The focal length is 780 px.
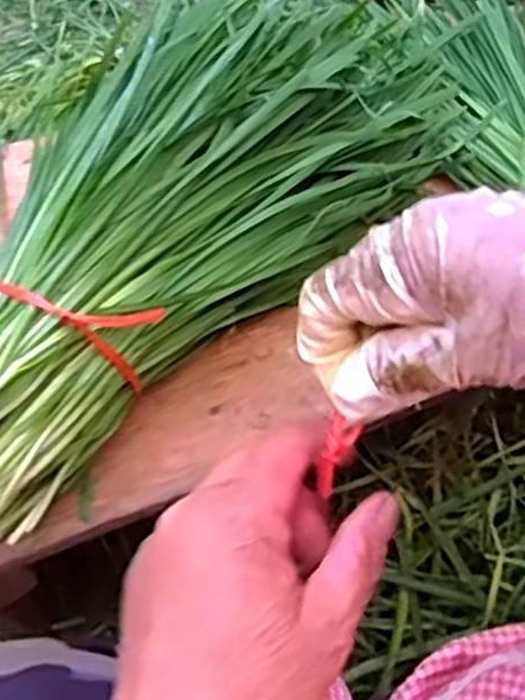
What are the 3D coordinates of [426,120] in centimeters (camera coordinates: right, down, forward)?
(12.4, -17.3, 56.8)

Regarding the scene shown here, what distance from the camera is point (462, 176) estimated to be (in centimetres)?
55.4

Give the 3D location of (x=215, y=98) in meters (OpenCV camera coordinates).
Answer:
(-0.030, -0.163, 0.486)

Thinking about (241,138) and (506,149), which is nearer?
(241,138)

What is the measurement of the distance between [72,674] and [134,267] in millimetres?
200

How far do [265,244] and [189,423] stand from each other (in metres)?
0.120

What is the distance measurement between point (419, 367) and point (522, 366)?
1.26 inches

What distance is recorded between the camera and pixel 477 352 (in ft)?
0.804

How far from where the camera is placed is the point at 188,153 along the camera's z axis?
466 millimetres

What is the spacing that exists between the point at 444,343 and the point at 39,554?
12.07 inches

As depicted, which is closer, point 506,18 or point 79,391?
point 79,391

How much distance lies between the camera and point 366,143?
0.490 metres

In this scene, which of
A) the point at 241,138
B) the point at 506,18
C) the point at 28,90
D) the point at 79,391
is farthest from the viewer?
the point at 28,90

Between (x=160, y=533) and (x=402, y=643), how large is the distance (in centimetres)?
43.2

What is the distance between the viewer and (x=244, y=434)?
49.8 cm

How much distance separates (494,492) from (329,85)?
1.154ft

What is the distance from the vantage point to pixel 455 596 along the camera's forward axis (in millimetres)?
641

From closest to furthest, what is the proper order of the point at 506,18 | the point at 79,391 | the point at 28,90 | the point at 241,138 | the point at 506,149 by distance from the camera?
1. the point at 79,391
2. the point at 241,138
3. the point at 506,149
4. the point at 506,18
5. the point at 28,90

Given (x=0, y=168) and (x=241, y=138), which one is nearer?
(x=241, y=138)

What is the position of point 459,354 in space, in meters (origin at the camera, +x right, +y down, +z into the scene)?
(0.061, 0.000, 0.248)

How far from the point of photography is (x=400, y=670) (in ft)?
2.139

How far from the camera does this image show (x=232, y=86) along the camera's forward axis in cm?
49.5

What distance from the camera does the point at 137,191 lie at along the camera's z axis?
452 mm
